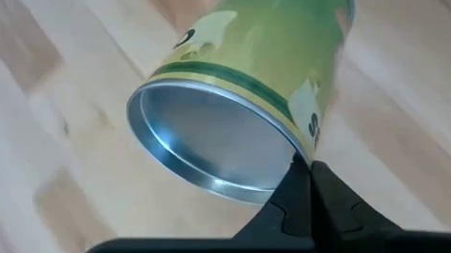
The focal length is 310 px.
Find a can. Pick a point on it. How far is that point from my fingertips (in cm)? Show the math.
Where the fingertips would meet: at (302, 177), depth ≈ 10.9 cm
Can: at (216, 146), depth ≈ 13.5 cm
Ahead = object depth − fingertip depth = 13.5 − 10.9 = 2.6 cm
Right of the fingertips ≈ -3.5 cm
Down from the fingertips ≈ -0.9 cm
Straight-line distance = √(ahead² + right² + down²) = √(2.6² + (-3.5)² + (-0.9)²) = 4.5 cm
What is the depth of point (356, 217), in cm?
6.6
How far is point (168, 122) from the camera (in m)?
0.129
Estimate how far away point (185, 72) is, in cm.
9.5
